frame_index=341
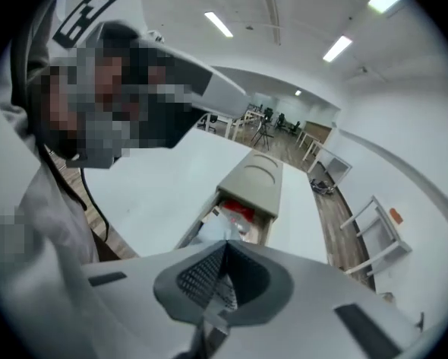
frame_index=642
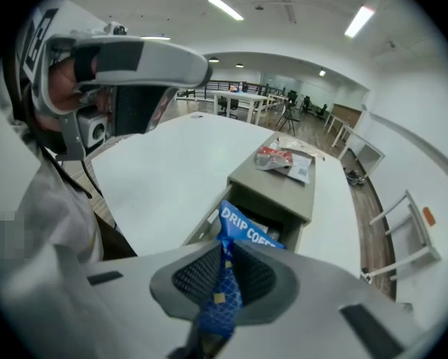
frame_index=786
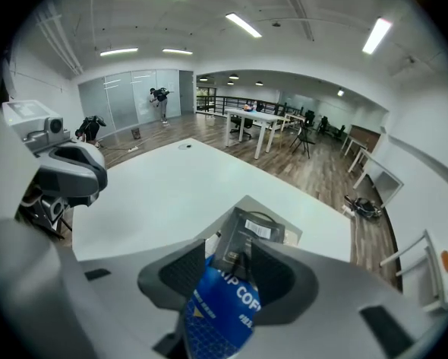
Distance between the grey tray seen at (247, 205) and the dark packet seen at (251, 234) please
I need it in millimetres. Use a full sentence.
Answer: In the real scene, the grey tray seen at (247, 205) and the dark packet seen at (251, 234) are separated by 53mm, point to point.
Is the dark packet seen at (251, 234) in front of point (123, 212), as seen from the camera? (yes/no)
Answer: Yes.
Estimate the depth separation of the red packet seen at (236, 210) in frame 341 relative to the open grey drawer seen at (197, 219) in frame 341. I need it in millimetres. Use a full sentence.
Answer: Along the optical axis, the red packet seen at (236, 210) in frame 341 is offset behind the open grey drawer seen at (197, 219) in frame 341 by 44mm.
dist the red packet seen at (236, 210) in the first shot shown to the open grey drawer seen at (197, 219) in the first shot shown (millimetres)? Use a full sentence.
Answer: From the red packet seen at (236, 210) in the first shot shown to the open grey drawer seen at (197, 219) in the first shot shown it is 75mm.
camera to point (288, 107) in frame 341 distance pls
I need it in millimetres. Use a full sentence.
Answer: The camera sees point (288, 107) in frame 341 at a depth of 5010mm.
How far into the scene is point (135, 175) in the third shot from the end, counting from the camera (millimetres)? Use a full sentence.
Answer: Seen from the camera, point (135, 175) in the third shot from the end lies at a depth of 265mm.
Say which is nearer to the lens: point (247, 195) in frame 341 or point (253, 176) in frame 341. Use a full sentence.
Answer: Between point (247, 195) in frame 341 and point (253, 176) in frame 341, the one closer to the camera is point (247, 195) in frame 341.
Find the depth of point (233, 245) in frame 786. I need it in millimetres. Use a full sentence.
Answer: The range from the camera to point (233, 245) in frame 786 is 134mm.
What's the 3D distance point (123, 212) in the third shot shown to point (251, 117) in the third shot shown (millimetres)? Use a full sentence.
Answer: Measured in 3D, the distance from point (123, 212) in the third shot shown to point (251, 117) in the third shot shown is 1988mm.
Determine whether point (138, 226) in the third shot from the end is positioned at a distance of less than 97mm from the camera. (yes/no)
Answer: No.
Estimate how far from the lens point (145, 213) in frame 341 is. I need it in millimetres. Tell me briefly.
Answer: Measured from the camera, point (145, 213) in frame 341 is 194mm away.
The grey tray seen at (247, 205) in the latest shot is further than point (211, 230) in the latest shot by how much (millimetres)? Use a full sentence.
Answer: The grey tray seen at (247, 205) in the latest shot is farther from the camera than point (211, 230) in the latest shot by 38mm.
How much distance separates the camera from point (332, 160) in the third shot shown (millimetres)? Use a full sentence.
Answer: The z-distance from the camera to point (332, 160) in the third shot shown is 2429mm.
